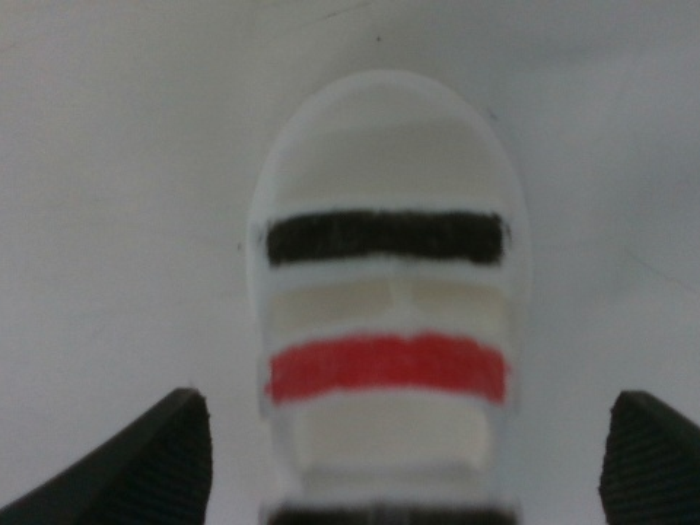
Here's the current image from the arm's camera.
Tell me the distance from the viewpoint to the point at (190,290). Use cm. 15.2 cm
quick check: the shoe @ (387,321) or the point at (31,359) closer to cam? the shoe @ (387,321)
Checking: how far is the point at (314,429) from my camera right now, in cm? 10.3 cm
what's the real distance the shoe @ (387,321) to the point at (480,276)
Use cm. 1.9 cm
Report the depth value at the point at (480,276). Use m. 0.111 m
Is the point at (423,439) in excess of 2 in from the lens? yes
